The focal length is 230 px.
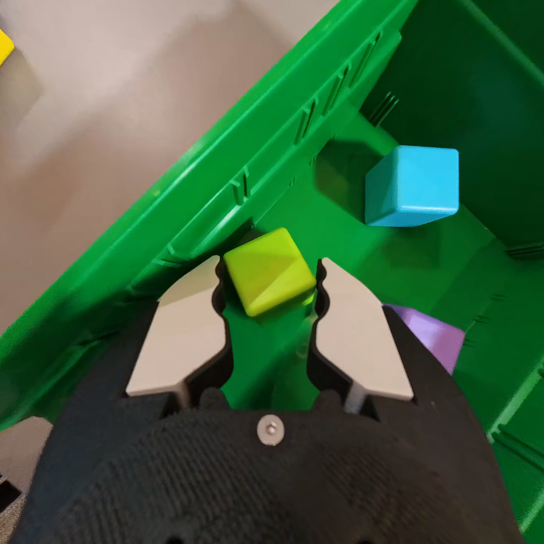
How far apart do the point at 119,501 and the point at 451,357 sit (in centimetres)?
16.6

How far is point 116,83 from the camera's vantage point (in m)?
0.170

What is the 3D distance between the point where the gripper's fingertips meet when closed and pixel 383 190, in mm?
88

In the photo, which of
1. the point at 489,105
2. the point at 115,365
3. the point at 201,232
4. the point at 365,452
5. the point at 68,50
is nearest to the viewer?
the point at 365,452

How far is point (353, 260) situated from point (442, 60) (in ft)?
0.414

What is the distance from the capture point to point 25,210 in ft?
0.531

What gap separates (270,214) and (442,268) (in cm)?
14.6

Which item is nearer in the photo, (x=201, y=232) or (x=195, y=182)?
(x=195, y=182)

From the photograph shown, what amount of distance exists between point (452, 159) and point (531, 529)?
18.7 cm

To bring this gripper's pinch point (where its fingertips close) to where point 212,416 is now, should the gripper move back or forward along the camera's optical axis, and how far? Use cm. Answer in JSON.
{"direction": "back", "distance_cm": 9.3}

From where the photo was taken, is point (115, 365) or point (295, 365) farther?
point (295, 365)

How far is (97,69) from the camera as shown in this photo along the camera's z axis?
169 millimetres

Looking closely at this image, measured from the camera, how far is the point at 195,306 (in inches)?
3.55

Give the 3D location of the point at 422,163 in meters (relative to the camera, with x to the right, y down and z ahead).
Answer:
(0.092, -0.067, 0.140)

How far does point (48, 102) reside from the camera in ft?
0.543

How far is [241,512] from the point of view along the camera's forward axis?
4.0 cm

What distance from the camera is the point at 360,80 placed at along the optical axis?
0.132m

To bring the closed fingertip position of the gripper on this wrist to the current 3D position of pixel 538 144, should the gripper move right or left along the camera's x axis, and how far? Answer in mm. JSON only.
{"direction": "right", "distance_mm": 152}

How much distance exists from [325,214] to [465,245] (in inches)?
4.70

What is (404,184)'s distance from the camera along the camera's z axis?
0.456ft

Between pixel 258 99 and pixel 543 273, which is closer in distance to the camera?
pixel 258 99

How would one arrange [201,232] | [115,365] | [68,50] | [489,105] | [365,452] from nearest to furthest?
1. [365,452]
2. [115,365]
3. [201,232]
4. [489,105]
5. [68,50]

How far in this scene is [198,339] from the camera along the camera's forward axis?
3.00 inches

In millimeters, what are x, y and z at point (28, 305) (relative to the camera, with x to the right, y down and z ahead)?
(-170, 23, 160)

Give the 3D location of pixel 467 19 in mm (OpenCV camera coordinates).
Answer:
(97, -125, 113)

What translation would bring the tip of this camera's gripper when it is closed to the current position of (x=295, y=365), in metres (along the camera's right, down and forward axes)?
(0.018, 0.078, 0.027)

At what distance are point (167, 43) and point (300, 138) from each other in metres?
0.149
